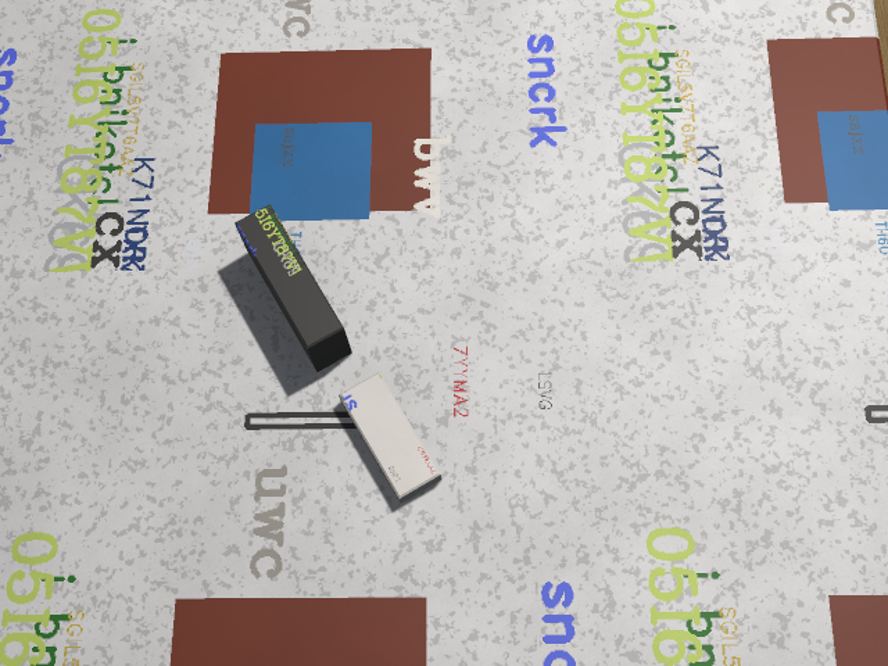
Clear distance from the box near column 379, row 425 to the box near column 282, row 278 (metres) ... 0.016
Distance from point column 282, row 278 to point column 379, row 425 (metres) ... 0.071
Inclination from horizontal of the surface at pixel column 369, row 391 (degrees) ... 0
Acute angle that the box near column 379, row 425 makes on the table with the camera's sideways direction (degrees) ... 60
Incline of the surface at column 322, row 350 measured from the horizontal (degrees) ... 90
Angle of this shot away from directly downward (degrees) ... 22
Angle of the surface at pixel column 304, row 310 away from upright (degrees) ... 90
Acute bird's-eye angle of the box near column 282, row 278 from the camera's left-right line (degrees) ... 60
